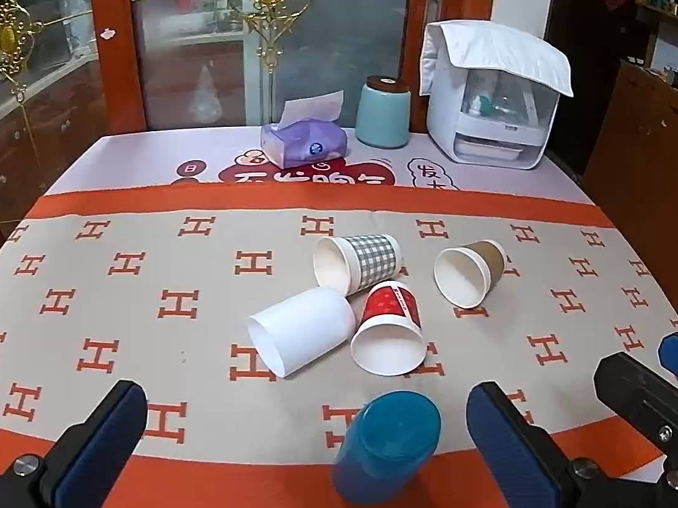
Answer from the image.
How far is the blue plastic cup seen at column 391, row 437 from me, looking through this camera?
approx. 22.0 cm
How far back from the lens is the H-pattern cloth seen at column 140, row 283?
approx. 44.5 cm
distance camera the white plastic cup seen at column 291, row 333
approx. 33.7 cm
Work out how far the red paper cup seen at column 388, row 344 is from the blue plastic cup seen at column 391, row 437.
approx. 13.9 cm
how wide the red paper cup seen at column 388, row 344 is?
approx. 6.2 cm
Not the length, the width: how wide is the white plastic cup seen at column 291, row 333?
approx. 6.2 cm
